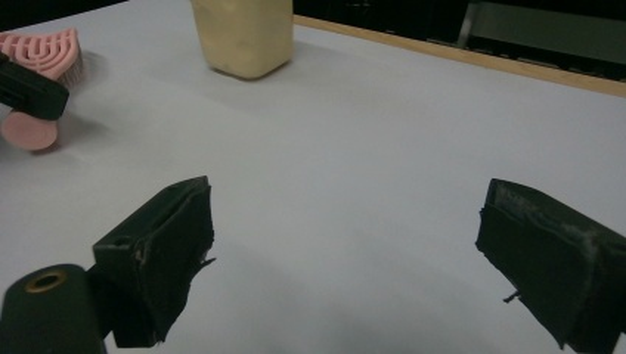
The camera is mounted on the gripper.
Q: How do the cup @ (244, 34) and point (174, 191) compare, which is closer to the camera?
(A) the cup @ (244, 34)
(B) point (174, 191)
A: (B) point (174, 191)
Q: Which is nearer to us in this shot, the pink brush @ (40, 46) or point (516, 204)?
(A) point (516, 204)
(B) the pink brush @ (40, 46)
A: (A) point (516, 204)
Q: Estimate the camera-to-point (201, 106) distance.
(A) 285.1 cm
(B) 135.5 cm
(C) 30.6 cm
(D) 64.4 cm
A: (C) 30.6 cm
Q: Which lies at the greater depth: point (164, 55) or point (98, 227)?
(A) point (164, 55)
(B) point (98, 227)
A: (A) point (164, 55)
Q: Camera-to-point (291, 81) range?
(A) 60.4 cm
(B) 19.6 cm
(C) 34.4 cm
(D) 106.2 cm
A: (C) 34.4 cm
